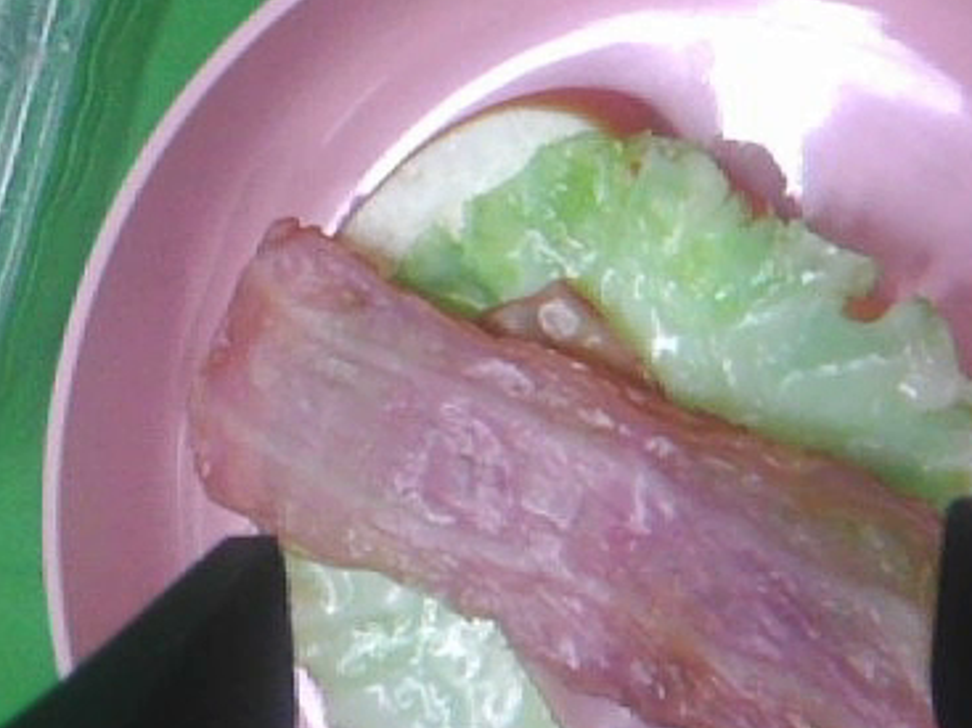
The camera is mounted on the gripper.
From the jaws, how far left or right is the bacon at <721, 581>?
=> 2.0 cm to the right
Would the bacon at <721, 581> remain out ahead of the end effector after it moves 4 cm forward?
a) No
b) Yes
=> b
